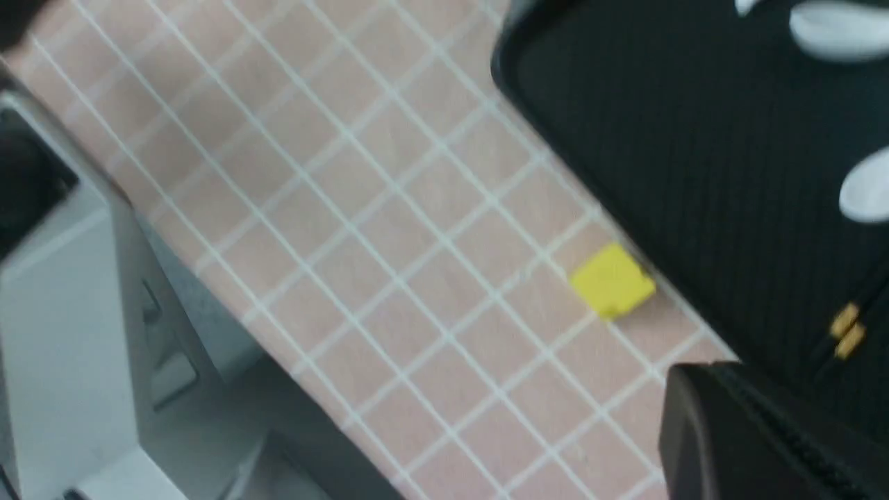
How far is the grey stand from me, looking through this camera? About 17.9 inches.
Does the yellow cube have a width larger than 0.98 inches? Yes.
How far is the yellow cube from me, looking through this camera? It's about 13.8 inches away.
